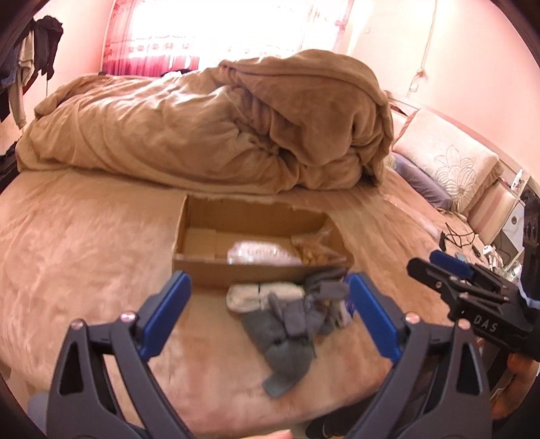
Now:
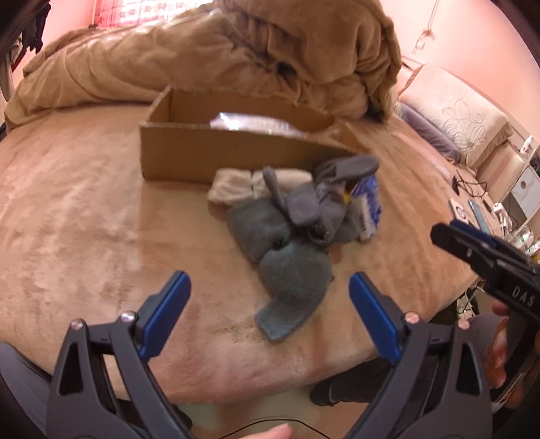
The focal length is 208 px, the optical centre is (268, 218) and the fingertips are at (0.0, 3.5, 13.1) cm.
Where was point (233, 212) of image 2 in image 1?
[246, 318]
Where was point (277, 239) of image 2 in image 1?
[277, 339]
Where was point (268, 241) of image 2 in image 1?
[271, 341]
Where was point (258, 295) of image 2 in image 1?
[264, 370]
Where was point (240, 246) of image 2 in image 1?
[251, 340]
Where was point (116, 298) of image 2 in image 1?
[167, 374]
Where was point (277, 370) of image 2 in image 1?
[276, 415]
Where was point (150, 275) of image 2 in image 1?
[189, 359]
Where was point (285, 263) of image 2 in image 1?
[282, 355]
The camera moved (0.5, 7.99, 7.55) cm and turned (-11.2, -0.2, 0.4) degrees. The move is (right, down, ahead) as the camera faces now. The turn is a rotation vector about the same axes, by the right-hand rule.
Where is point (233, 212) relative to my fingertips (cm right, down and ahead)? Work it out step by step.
Same point in image 1: (246, 318)
Lens distortion: too large to triangulate
Estimated depth: about 17.4 cm
Right of the camera = (x - centre x) * depth / focal length = (233 - 268) * 17.4 / 208 = -2.9 cm
Down from the camera = (y - centre y) * depth / focal length = (212 - 218) * 17.4 / 208 = -0.5 cm
Offset = (right, down, depth) - fingertips = (-2.9, -0.5, 17.4) - (0.0, 3.5, 13.1) = (-2.9, -4.0, 4.3) cm
Between the fingers? no
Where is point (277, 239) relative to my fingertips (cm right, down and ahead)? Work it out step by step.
Same point in image 1: (277, 339)
Lens distortion: too large to triangulate
Estimated depth: about 15.7 cm
Right of the camera = (x - centre x) * depth / focal length = (277 - 268) * 15.7 / 208 = 0.7 cm
Down from the camera = (y - centre y) * depth / focal length = (239 - 218) * 15.7 / 208 = 1.6 cm
Offset = (right, down, depth) - fingertips = (0.7, 1.6, 15.7) - (0.0, 3.5, 13.1) = (0.7, -1.9, 2.6) cm
Between the fingers? no
